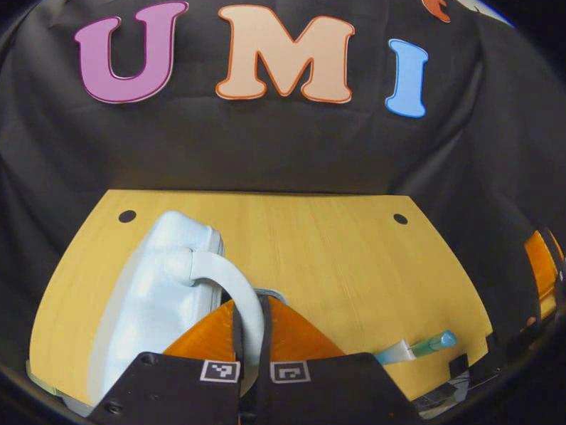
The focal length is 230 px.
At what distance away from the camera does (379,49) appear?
41.1 cm

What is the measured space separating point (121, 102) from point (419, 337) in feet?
3.073

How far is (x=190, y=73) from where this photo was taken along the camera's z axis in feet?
1.305

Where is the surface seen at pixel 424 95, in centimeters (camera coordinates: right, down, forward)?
(45.4, -40.1, 51.6)

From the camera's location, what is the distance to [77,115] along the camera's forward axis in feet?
1.223

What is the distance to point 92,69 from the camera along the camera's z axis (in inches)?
11.61

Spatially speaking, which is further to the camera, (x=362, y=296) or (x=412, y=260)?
(x=412, y=260)

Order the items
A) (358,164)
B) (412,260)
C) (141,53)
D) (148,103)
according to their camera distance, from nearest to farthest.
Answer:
(141,53) → (148,103) → (412,260) → (358,164)

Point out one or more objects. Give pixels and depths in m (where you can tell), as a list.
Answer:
- skin care tube (418, 347)
- pale blue suitcase (158, 293)
- wooden table (313, 258): 0.515 m

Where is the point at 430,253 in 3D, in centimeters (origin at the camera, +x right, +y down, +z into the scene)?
(44.7, 13.9, 57.2)

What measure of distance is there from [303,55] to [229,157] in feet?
1.200

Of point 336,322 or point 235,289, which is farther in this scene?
point 336,322

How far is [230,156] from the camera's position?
23.25 inches

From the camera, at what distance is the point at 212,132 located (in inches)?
20.76

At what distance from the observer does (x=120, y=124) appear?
0.441 m

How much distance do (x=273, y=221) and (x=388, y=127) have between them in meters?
0.471

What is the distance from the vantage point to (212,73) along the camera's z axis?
411mm

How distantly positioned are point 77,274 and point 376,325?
2.186 feet
